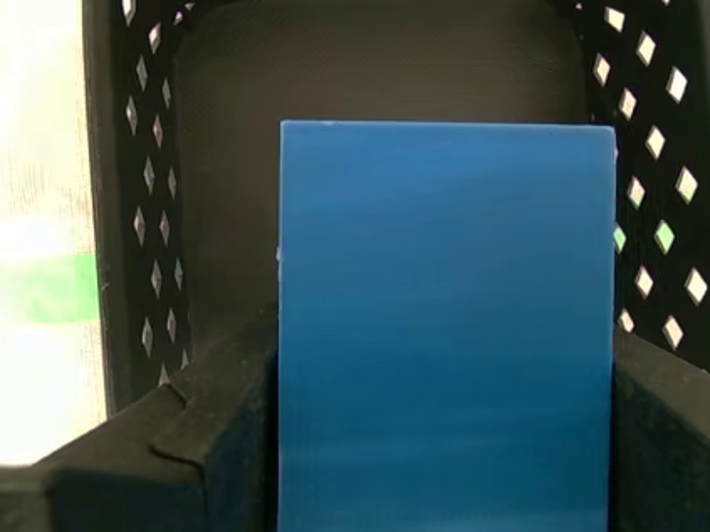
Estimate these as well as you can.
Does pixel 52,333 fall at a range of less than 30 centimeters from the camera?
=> yes
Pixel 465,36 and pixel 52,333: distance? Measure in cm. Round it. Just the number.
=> 15
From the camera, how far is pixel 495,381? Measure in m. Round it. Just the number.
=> 0.08
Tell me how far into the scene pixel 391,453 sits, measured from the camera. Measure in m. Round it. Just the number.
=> 0.08
